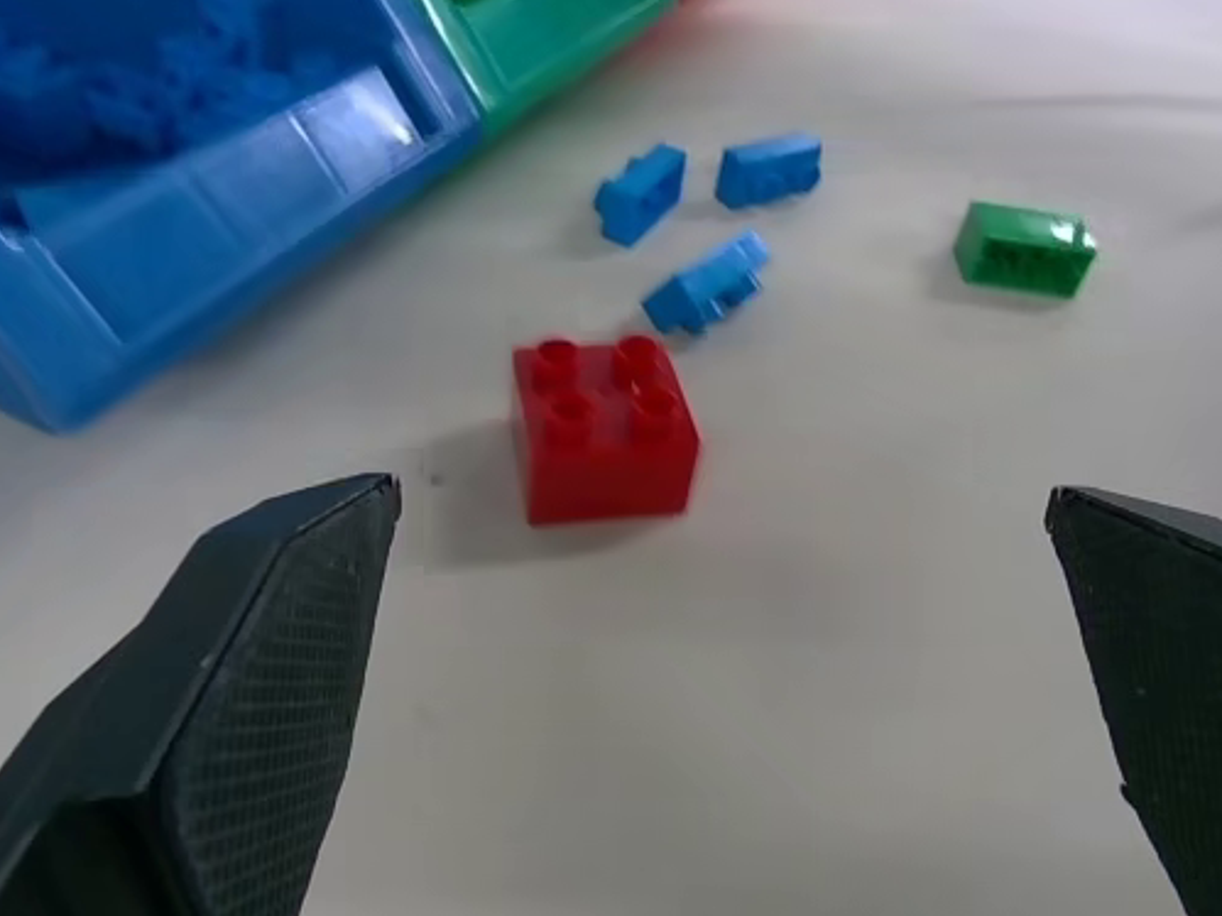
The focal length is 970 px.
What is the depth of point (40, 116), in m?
0.232
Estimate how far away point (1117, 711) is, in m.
0.089
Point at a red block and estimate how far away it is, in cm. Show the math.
Position in the image: (601, 422)
Edges: (515, 434), (691, 421)
Span in pixels = √((691 − 515)² + (434 − 421)²) = 176 px
Real span ≈ 3.3 cm
Depth = focal length × real span / span in pixels = 970 × 3.3 / 176 = 18.2 cm
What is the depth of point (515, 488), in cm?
18.8
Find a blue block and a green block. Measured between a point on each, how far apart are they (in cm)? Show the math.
Blue block: at (640, 197), depth ≈ 24.8 cm
Green block: at (1027, 251), depth ≈ 25.5 cm
Difference in the image plane ≈ 10.3 cm
Depth difference = 25.5 − 24.8 = 0.7 cm
Straight-line distance = √(difference in the image plane² + depth difference²) = √(10.3² + 0.7²) = 10.3 cm
